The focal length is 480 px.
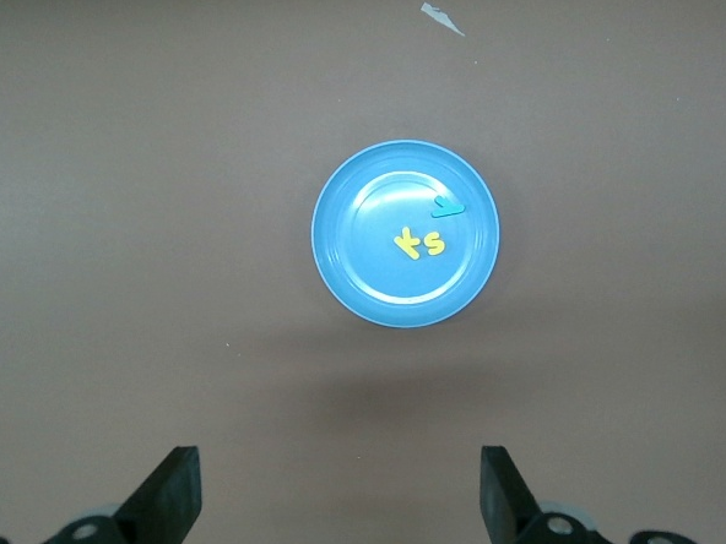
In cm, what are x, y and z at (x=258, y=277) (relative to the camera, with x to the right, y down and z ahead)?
(-11.9, 0.6, 54.1)

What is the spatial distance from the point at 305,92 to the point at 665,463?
577 mm

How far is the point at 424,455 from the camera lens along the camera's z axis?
0.545 m

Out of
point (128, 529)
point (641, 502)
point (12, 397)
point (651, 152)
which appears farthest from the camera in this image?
point (12, 397)

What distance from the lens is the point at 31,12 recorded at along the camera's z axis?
0.533 m

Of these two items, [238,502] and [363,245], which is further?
[238,502]

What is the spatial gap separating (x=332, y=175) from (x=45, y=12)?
0.372 meters

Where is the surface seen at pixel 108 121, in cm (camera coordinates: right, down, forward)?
(-28.6, -16.9, 53.8)

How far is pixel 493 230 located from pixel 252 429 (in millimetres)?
357

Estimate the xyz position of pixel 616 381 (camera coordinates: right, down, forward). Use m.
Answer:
(0.283, 0.123, 0.521)

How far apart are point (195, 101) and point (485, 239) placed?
0.351 metres

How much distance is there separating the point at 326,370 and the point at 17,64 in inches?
19.29

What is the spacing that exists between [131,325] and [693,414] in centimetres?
64.9

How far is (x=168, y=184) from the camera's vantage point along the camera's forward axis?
53.9 centimetres

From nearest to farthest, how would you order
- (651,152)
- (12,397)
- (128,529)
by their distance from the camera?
1. (128,529)
2. (651,152)
3. (12,397)

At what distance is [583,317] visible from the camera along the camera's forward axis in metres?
0.518

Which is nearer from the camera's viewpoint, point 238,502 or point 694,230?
point 694,230

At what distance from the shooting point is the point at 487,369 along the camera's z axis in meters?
0.531

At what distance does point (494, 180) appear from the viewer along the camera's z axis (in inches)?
20.16

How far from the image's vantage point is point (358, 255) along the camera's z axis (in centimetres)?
52.2

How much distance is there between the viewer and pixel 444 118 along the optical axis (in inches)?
20.05

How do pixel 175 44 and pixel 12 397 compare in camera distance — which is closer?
pixel 175 44

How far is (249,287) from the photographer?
21.38 inches
